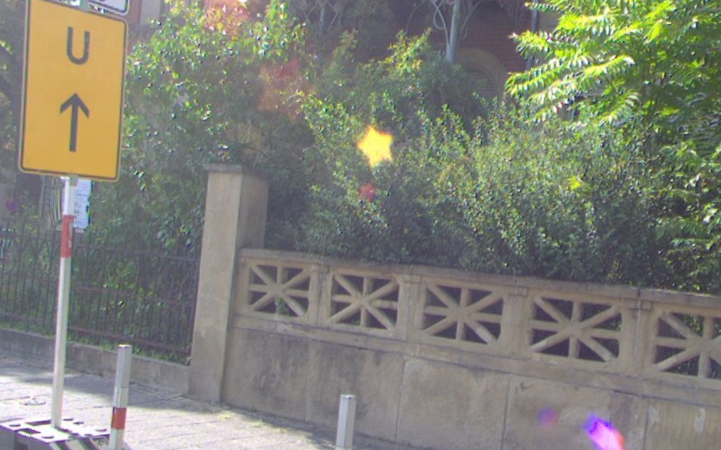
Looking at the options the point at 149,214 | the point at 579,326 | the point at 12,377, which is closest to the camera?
the point at 579,326

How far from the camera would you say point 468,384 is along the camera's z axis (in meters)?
6.52

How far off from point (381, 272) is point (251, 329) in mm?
1451

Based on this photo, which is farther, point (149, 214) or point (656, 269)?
point (149, 214)

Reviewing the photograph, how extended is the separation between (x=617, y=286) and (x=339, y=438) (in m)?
2.48

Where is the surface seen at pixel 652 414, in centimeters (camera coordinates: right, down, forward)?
(196, 122, 569)

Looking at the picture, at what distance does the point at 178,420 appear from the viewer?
7215 millimetres

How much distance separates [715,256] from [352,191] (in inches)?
110

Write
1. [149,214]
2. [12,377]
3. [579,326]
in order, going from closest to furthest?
[579,326] → [12,377] → [149,214]

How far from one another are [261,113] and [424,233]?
211 centimetres

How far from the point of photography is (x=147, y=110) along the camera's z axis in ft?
29.7

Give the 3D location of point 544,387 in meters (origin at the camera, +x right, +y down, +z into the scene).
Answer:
(1.32, 1.12, 6.17)

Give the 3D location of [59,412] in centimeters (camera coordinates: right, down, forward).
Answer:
(-236, 144, 715)

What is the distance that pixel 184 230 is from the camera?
8.50 meters

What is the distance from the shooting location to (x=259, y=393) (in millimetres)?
7724

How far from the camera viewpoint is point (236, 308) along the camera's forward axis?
7.99 meters

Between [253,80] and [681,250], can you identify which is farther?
[253,80]

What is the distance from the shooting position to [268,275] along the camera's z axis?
25.9 ft

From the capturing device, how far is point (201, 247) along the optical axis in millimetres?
8591

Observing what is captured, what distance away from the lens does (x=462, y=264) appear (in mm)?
6673

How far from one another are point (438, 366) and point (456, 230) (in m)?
1.02

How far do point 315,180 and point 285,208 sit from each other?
19.4 inches

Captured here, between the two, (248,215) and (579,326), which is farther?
(248,215)
